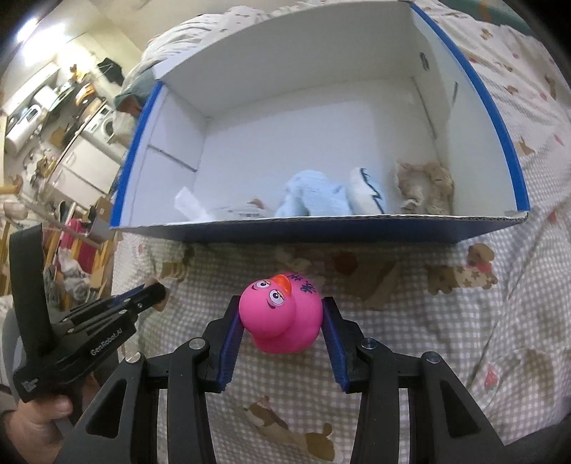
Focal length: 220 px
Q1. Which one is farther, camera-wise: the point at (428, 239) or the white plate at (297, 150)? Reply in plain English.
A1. I can't see the white plate here.

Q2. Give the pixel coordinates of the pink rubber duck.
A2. (280, 316)

